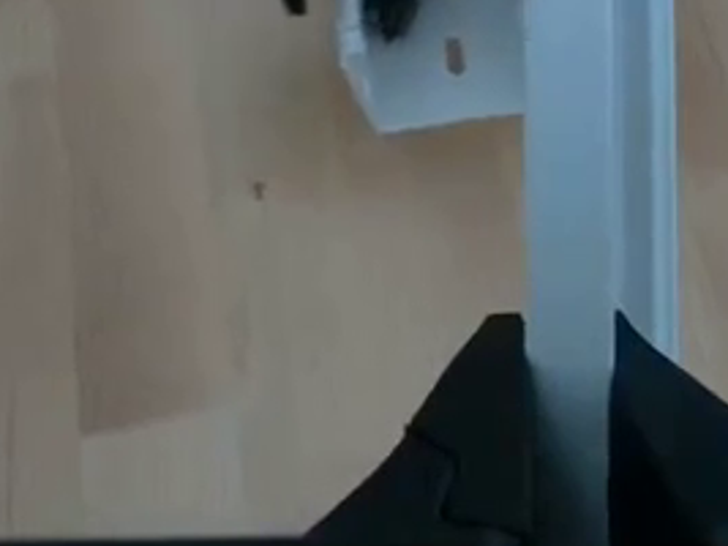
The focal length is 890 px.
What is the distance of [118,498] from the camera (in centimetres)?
25.3

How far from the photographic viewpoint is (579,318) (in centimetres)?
8.6

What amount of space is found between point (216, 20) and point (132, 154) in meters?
0.049

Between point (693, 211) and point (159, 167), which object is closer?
point (693, 211)

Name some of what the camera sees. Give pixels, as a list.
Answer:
- plain white strip (590, 69)

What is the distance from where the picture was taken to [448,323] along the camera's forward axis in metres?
0.246

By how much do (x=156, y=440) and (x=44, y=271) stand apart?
0.200ft

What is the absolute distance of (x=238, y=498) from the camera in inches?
9.77

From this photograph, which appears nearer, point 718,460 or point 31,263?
point 718,460

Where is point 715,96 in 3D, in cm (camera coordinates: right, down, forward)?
(10.2, -5.1, 24.7)

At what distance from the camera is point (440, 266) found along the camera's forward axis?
249 mm

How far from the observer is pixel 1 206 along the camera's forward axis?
278mm

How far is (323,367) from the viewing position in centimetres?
24.9

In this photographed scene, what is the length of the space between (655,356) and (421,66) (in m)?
0.199

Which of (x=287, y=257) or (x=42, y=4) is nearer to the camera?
(x=287, y=257)

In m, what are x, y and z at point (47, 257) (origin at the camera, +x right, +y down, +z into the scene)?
(-0.091, -0.005, 0.271)

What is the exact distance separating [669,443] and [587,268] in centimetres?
2.1

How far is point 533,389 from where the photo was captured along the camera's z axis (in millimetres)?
85
